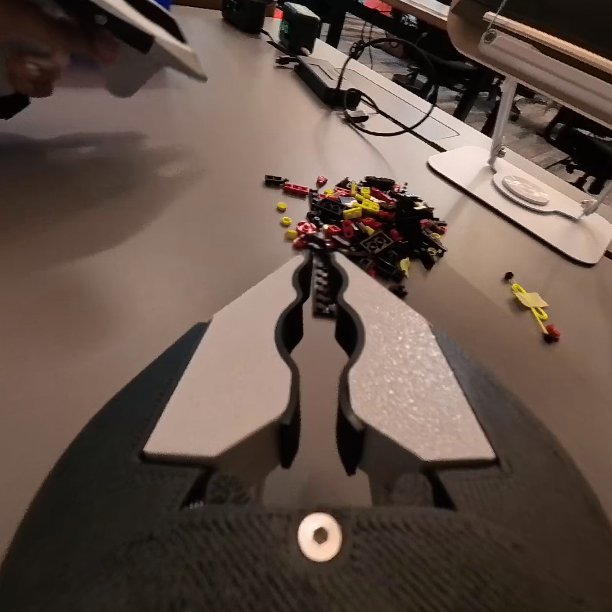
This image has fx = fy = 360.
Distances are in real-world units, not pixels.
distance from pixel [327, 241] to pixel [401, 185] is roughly 16 centimetres
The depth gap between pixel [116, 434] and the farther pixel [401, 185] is 32 centimetres.
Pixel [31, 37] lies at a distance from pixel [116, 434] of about 28 centimetres.
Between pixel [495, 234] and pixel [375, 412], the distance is 36 centimetres.
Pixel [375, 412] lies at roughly 7 centimetres from the camera.
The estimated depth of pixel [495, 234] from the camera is 37 centimetres.
